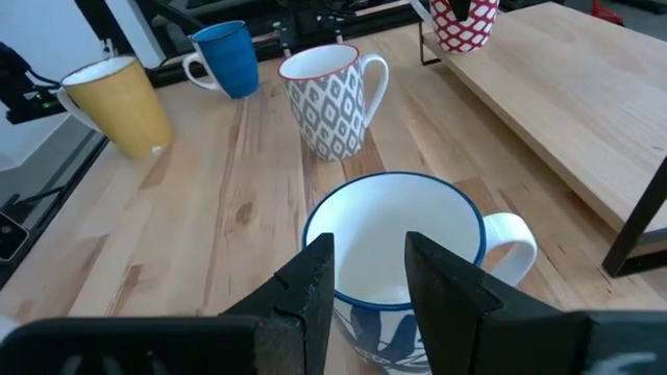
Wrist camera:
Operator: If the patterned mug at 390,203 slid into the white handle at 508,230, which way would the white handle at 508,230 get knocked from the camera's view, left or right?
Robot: Right.
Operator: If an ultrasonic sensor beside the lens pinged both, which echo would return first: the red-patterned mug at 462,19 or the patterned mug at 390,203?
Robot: The patterned mug.
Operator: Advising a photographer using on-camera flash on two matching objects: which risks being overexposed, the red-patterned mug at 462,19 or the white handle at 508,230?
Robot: The white handle.
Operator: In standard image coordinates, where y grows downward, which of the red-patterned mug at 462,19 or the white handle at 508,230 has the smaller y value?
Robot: The red-patterned mug.
